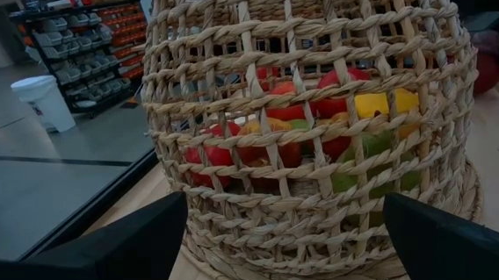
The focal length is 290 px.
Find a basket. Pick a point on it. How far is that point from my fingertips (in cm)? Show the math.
Where the fingertips would meet: at (292, 207), depth ~ 11.0 cm
Basket: at (285, 178), depth ~ 18.5 cm
Forward = object depth - fingertip depth = 18.5 - 11.0 = 7.5 cm
Right of the fingertips ~ 0.3 cm
Down from the fingertips ~ -0.6 cm
Straight-line distance = sqrt(forward**2 + right**2 + down**2) = sqrt(7.5**2 + 0.3**2 + (-0.6)**2) = 7.5 cm
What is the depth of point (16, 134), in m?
3.90
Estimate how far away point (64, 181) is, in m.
2.60
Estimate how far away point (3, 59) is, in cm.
456.9
